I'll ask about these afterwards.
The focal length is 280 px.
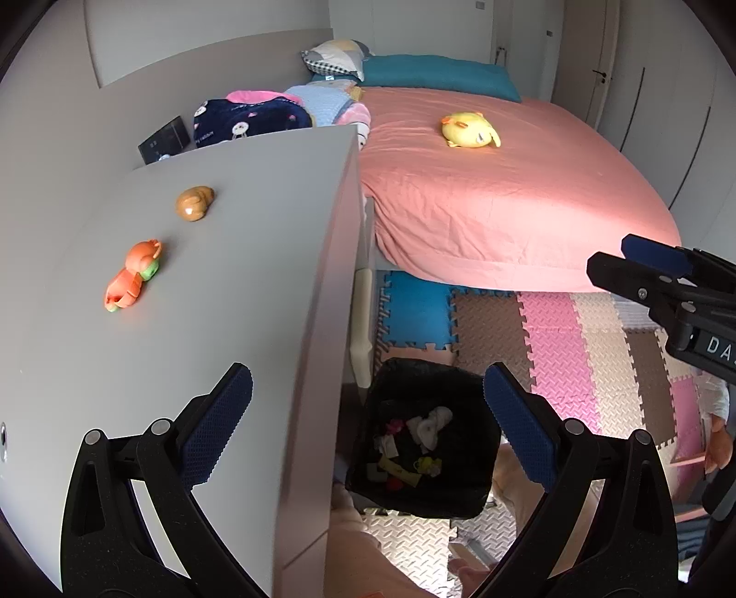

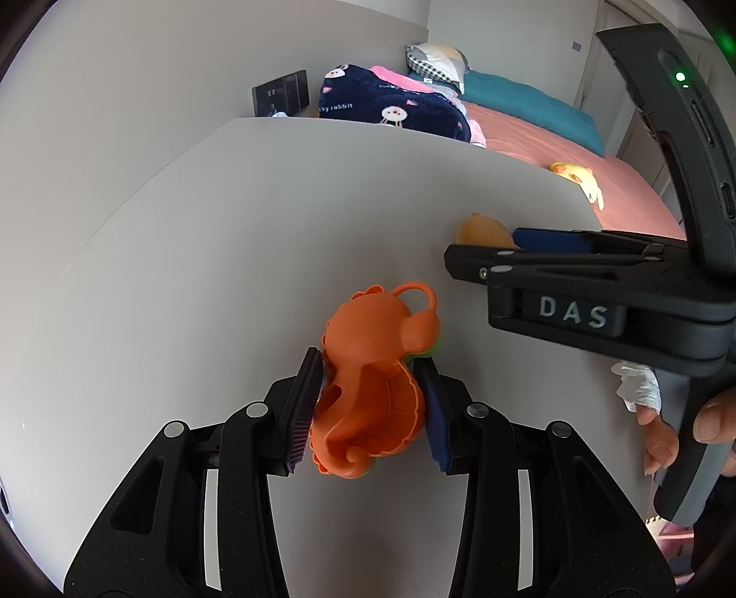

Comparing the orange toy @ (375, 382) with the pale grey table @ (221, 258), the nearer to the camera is the orange toy.
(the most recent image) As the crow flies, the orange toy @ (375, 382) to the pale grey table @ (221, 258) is 12.9 cm.
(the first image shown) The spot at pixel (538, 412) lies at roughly 7.1 cm from the camera.
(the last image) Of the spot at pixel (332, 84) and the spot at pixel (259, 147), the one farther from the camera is the spot at pixel (332, 84).
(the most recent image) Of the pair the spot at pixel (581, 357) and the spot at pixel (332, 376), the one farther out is the spot at pixel (581, 357).
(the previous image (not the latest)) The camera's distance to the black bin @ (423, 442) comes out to 72.3 cm.
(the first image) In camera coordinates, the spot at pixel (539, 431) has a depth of 6.4 cm.
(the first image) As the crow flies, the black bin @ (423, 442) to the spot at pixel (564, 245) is 79.8 cm.
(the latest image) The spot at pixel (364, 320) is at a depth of 10.6 cm.
